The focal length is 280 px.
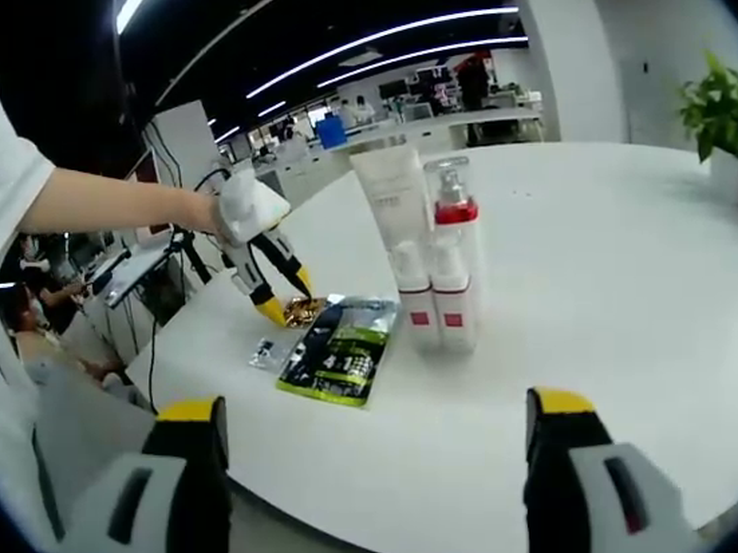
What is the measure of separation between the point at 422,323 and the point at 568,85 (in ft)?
8.932

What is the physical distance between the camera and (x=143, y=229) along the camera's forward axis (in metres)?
0.639

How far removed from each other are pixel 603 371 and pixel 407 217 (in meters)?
0.228

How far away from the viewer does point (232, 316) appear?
44.6cm

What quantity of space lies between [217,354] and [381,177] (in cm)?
33.9

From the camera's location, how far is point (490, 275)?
33.2 cm

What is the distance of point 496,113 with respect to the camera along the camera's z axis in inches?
87.86

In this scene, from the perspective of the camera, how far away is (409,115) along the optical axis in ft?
12.785

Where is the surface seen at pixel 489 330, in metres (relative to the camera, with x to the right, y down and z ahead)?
(0.122, 0.055, 0.264)

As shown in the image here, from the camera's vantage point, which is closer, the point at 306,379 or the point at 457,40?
the point at 306,379

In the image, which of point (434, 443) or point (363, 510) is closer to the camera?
point (363, 510)

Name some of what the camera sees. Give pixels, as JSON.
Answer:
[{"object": "potted plant", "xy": [734, 121]}]

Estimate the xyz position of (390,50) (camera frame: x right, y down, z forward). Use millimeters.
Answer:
(383, -4330, 4087)

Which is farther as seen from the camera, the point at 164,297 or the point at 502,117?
the point at 502,117

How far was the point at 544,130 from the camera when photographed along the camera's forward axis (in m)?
2.154

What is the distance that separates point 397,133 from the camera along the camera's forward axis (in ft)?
7.590

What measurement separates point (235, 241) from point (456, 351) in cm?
26.8

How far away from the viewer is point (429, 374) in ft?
0.806
